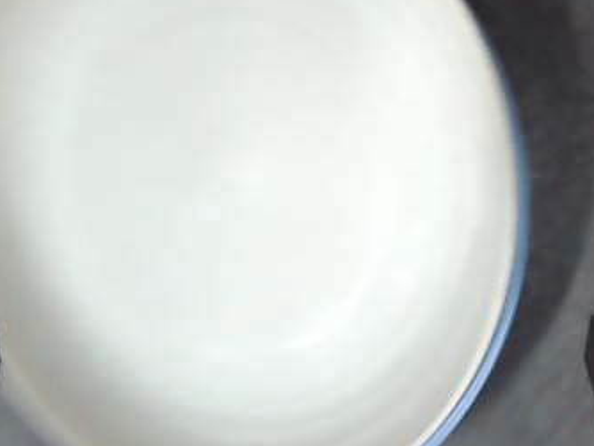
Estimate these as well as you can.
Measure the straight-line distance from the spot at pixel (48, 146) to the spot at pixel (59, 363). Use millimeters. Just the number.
81
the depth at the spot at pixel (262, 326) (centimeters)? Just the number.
26.2
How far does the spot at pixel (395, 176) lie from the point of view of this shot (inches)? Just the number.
9.2
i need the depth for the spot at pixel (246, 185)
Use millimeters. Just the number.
260
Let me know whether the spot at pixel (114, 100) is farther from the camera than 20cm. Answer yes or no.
yes
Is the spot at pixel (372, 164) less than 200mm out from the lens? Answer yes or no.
no
